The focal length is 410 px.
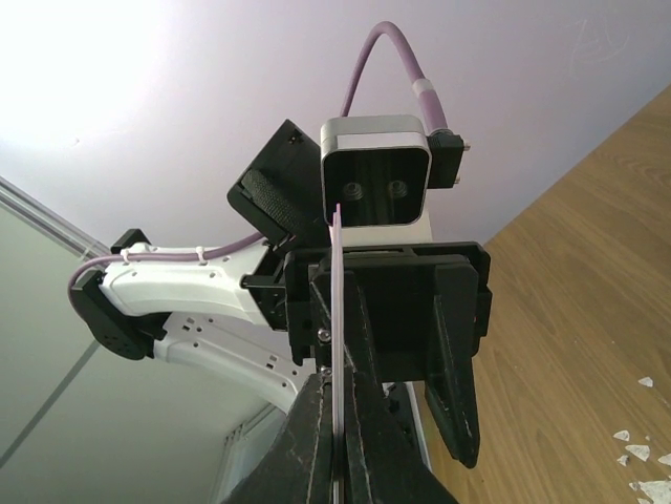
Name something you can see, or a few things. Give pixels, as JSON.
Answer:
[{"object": "card", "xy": [338, 305]}]

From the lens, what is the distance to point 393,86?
2.022ft

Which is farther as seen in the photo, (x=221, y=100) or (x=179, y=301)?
(x=221, y=100)

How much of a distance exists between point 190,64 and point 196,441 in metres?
0.87

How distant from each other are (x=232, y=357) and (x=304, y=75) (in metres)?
0.42

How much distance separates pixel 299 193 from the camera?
0.25 metres

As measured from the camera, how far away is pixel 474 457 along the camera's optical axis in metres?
0.13

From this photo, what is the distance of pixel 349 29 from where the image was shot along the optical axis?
0.58 meters

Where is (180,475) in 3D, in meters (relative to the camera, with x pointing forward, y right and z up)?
(1.078, -0.415, -0.587)

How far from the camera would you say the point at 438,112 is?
16.9 cm

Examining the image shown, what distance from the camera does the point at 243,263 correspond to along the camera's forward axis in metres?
0.35

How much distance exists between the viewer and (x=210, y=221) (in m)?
0.73

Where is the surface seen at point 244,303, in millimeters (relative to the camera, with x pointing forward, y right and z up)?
(342, -77, -42)

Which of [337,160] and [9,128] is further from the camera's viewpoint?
[9,128]

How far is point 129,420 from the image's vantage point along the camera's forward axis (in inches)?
39.24

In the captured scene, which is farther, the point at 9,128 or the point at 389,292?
the point at 9,128

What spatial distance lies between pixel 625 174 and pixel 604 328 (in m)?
0.23

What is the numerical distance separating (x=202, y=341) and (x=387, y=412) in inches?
16.73
